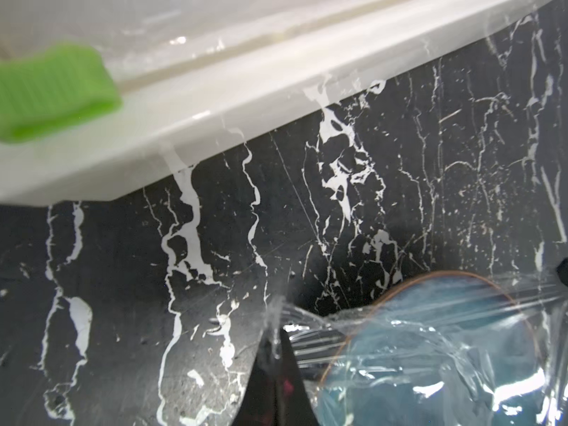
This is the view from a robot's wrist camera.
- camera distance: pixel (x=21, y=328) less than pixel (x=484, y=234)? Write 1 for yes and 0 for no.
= 1
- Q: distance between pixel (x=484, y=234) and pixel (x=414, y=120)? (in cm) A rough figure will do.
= 11
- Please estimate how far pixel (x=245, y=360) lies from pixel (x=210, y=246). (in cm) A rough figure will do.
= 7
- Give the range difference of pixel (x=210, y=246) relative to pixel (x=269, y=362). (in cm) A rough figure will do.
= 6
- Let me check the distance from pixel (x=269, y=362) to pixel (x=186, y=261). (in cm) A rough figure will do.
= 7
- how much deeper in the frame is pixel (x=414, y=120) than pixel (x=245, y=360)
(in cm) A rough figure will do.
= 4
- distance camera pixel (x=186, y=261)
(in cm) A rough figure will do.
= 13
